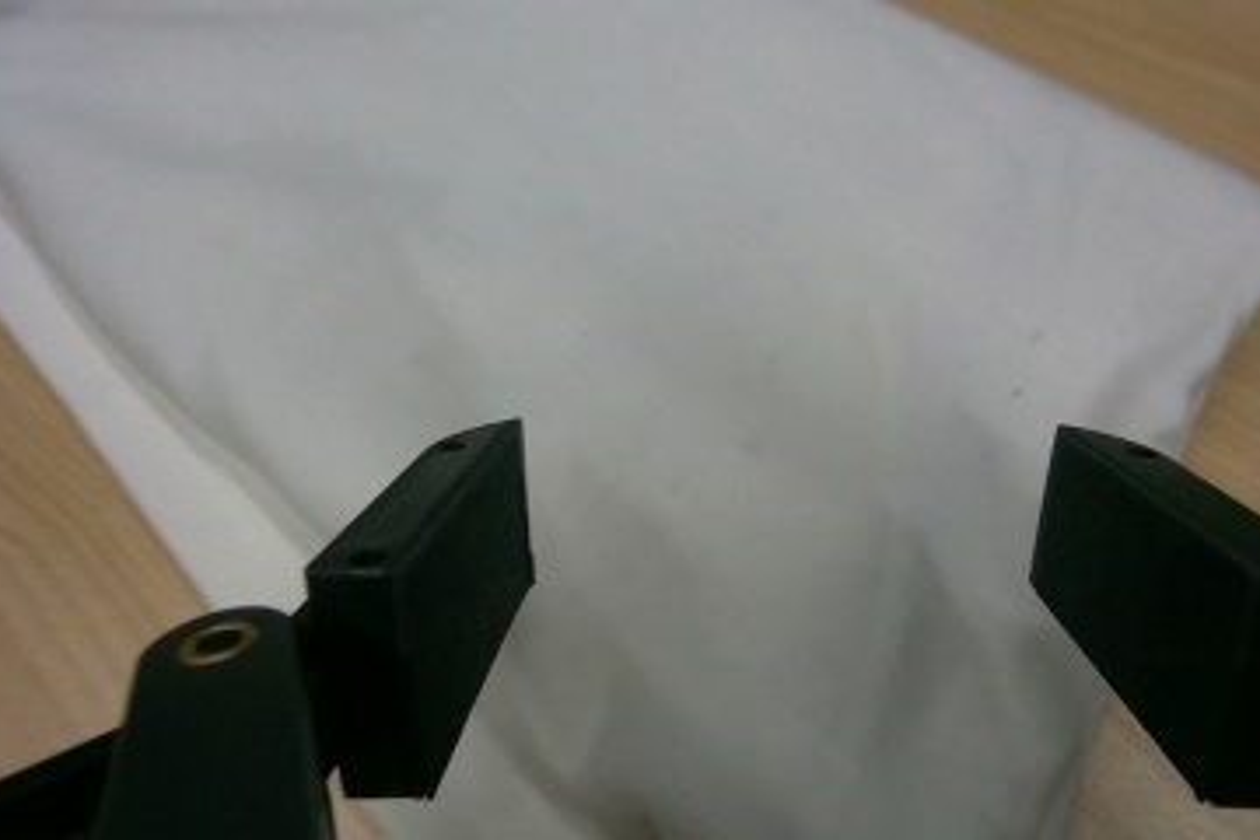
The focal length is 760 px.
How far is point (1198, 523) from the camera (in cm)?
7.1
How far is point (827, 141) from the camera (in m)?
0.18
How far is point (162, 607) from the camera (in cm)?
12.2
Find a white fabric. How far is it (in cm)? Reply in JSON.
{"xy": [736, 236], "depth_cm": 16.1}
